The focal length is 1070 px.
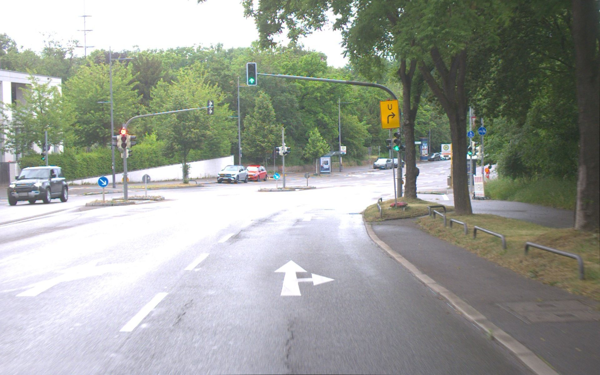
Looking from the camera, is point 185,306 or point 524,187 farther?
point 524,187

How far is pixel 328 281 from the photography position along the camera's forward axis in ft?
49.5

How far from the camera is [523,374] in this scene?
8.05 metres

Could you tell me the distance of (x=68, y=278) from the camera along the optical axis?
15246mm

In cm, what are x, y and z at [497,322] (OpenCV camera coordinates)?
(195, 135, 1047)

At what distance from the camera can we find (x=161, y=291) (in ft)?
44.2

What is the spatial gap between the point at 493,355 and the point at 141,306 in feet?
16.0

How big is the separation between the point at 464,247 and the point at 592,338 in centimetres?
1101

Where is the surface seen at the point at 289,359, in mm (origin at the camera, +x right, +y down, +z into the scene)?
(-72, 1429, 8782)

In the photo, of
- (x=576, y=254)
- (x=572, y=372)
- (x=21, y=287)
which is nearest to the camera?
(x=572, y=372)

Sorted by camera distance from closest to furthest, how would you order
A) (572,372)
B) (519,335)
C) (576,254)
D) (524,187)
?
(572,372) < (519,335) < (576,254) < (524,187)

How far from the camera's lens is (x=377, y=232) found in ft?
87.1

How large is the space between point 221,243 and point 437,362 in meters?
14.0

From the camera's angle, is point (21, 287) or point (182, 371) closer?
point (182, 371)

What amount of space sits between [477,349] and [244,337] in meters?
2.14

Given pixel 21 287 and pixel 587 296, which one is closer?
pixel 587 296

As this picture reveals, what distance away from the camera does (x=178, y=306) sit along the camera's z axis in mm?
12145

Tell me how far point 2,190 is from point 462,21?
1669 inches

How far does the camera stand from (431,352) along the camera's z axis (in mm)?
9083

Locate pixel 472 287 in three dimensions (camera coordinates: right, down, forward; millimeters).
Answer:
(2268, 1337, 13899)

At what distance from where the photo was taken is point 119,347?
30.5 ft

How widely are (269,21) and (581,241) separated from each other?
16999 millimetres

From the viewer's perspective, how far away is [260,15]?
31.5 meters
